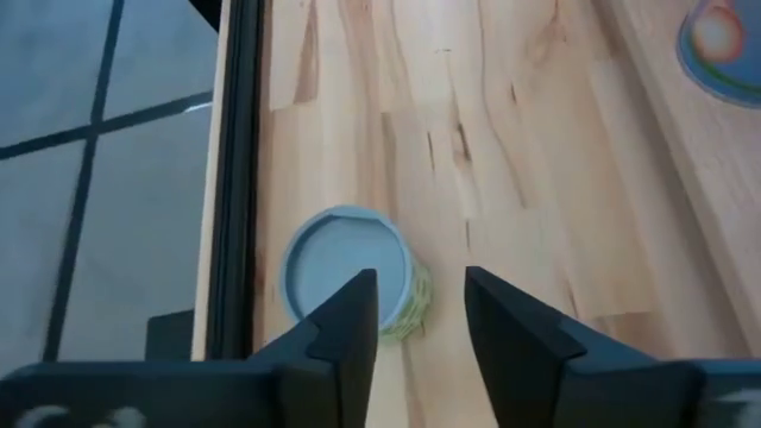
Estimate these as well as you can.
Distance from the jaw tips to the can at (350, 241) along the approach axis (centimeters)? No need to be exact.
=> 7 cm.
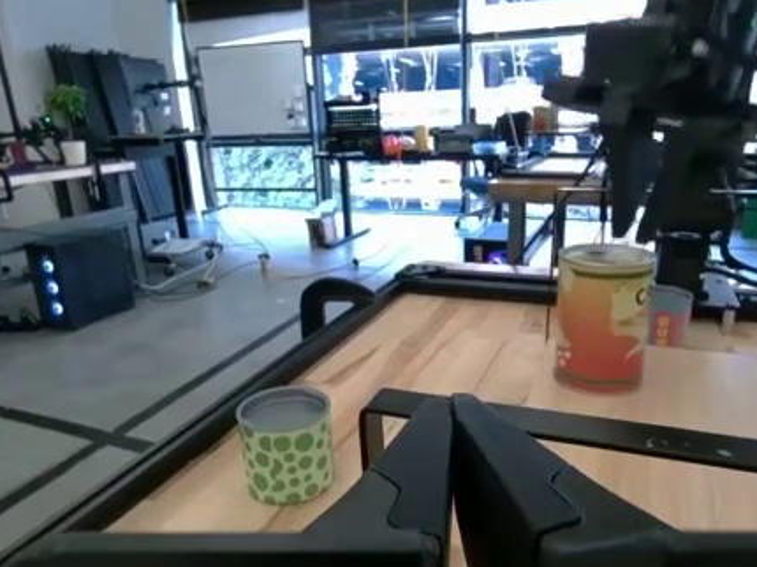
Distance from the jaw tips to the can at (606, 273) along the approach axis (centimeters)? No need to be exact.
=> 29 cm.
